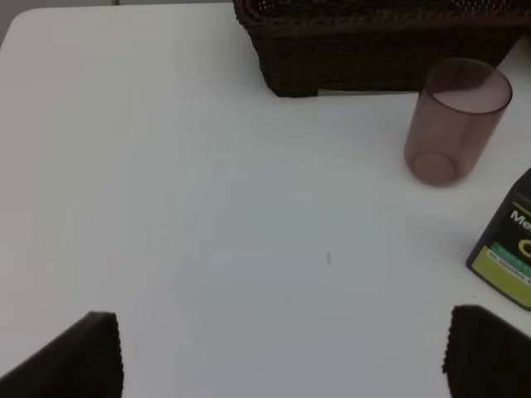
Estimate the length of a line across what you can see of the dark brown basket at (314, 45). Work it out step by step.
Real size ≈ 25.0 cm
Opposite edges: (255, 48), (509, 48)
Apparent size = 509 − 255 = 254 px
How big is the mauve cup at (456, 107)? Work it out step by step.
Real size ≈ 11.5 cm
Opposite edges: (418, 178), (482, 62)
Apparent size = √((482 − 418)² + (178 − 62)²) = 132 px
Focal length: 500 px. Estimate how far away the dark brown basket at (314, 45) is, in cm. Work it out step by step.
Distance from the camera = focal length × real size ÷ apparent size = 500 × 25.0 ÷ 254 = 49.2 cm
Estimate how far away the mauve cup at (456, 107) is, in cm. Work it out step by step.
Distance from the camera = focal length × real size ÷ apparent size = 500 × 11.5 ÷ 132 = 43.6 cm
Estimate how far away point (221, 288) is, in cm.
41.0
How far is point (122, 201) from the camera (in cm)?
47.0
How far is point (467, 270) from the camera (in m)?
0.42
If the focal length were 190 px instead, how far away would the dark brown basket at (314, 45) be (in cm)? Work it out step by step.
Distance from the camera = focal length × real size ÷ apparent size = 190 × 25.0 ÷ 254 = 18.7 cm
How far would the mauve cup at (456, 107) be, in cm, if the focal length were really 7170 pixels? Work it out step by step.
Distance from the camera = focal length × real size ÷ apparent size = 7170 × 11.5 ÷ 132 = 624.7 cm
